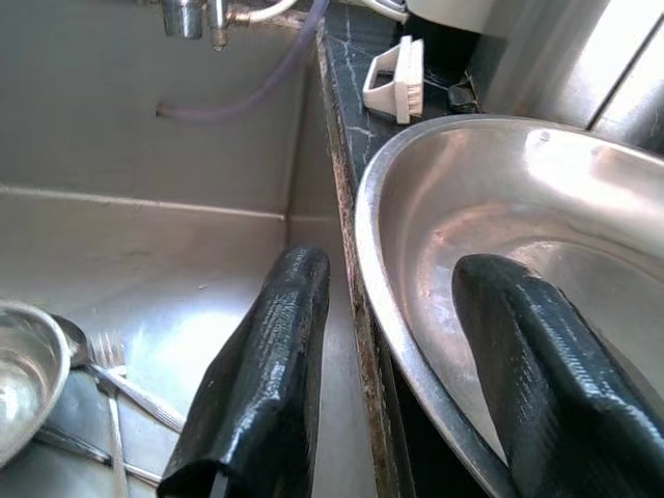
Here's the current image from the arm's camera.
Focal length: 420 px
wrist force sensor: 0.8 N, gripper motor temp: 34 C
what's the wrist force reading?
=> 0.8 N
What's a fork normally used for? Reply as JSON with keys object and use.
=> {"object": "fork", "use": "picking up and eating food"}
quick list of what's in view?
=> sink, taps, hose, metal bowls, cutlery, white brush, black gripper fingers
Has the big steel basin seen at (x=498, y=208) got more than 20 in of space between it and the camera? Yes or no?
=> No.
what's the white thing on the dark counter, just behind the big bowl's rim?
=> a scrubbing brush
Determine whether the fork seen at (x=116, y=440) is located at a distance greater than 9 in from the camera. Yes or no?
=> Yes.
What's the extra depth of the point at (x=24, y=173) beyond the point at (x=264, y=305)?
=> Around 15.1 in.
